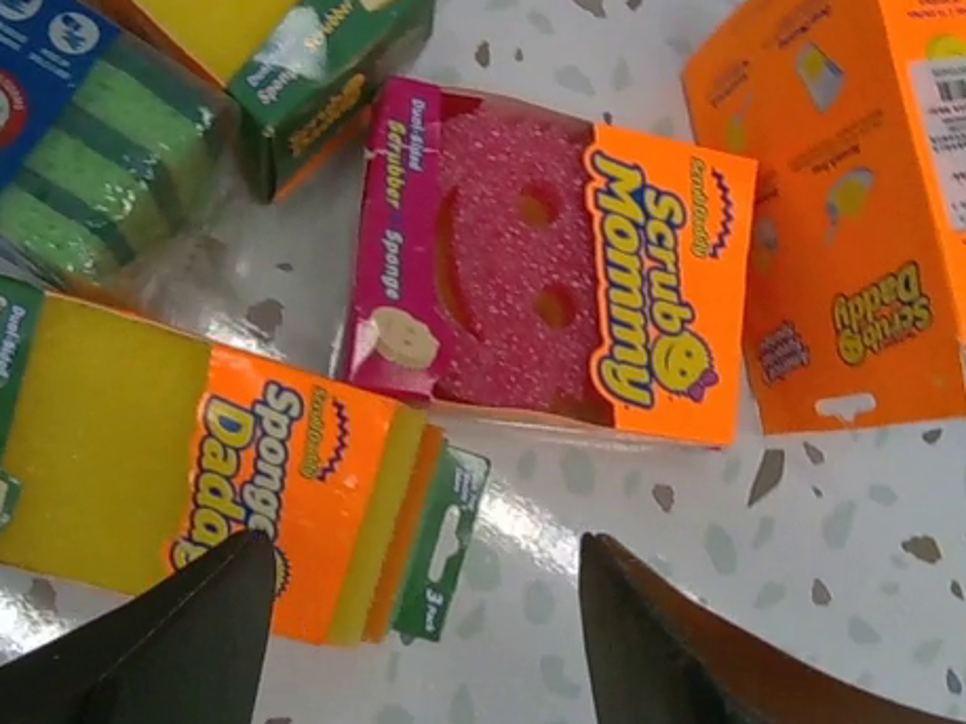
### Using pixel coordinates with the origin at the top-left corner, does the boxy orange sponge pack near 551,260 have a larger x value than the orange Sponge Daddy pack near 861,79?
No.

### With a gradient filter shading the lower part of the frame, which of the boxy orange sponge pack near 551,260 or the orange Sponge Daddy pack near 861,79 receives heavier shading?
The boxy orange sponge pack.

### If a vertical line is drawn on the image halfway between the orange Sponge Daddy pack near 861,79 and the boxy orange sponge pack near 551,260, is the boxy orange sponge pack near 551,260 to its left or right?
Left.

